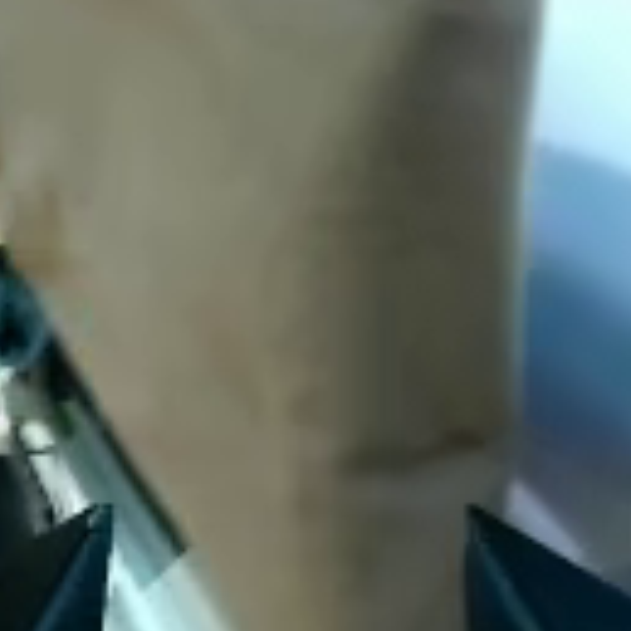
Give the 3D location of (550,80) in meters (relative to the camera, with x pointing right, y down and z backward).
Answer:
(0.044, -0.044, -0.220)

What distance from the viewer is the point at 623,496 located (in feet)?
0.754

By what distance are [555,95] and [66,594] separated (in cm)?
13.7

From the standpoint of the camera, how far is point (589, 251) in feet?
0.729

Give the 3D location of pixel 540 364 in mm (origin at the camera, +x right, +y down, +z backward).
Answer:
(48, 11, -243)

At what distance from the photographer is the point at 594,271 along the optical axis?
0.222 m

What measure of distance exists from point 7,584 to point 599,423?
0.138 metres

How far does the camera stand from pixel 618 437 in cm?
22.7

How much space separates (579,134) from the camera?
0.712 ft

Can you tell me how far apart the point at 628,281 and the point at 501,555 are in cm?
8.6

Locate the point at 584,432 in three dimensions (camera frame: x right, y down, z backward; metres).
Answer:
(0.056, 0.025, -0.236)

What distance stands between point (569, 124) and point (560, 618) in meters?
0.118

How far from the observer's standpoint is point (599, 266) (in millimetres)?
221

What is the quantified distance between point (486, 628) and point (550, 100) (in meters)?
0.112

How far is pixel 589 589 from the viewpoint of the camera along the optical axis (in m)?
0.134

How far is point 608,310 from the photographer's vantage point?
221 millimetres

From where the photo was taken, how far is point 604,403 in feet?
0.749
